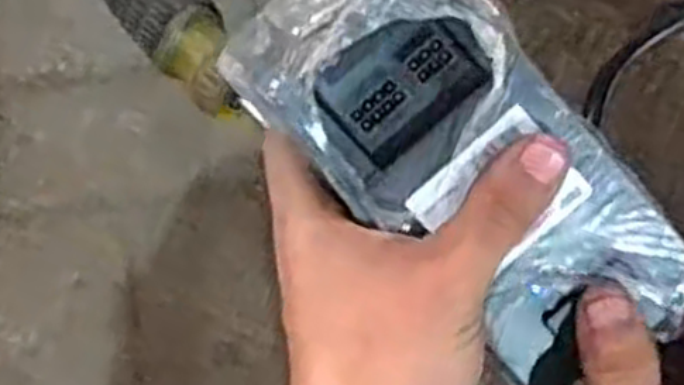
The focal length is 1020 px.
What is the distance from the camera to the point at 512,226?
0.29m

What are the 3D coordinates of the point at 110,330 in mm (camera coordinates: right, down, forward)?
(-171, 102, 750)

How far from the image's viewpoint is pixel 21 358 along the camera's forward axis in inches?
28.82

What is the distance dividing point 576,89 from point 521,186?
1.748 ft

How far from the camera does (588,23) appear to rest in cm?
83.1

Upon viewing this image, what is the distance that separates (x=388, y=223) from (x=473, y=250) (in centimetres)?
2.9

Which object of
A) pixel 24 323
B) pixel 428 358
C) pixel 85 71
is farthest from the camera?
pixel 85 71

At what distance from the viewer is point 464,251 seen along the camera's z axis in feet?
0.95

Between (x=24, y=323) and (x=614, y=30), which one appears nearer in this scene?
(x=24, y=323)

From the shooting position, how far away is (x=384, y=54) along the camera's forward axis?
0.995ft

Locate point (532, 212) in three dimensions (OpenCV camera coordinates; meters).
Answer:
(0.055, 0.006, 0.296)

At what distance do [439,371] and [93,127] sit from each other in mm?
569

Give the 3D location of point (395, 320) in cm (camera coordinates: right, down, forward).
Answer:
(1.5, 3.7, 29.2)

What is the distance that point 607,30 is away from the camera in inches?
32.60

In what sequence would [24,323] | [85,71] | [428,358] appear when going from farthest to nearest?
[85,71]
[24,323]
[428,358]

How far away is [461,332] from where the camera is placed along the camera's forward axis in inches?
11.52

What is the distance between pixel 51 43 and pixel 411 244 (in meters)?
0.59

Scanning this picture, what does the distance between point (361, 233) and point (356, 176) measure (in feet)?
0.06

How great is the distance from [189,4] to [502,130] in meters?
0.16

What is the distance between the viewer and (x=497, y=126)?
0.30m

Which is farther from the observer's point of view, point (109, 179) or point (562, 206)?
point (109, 179)

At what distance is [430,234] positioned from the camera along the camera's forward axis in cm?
30.4

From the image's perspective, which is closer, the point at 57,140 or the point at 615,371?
the point at 615,371
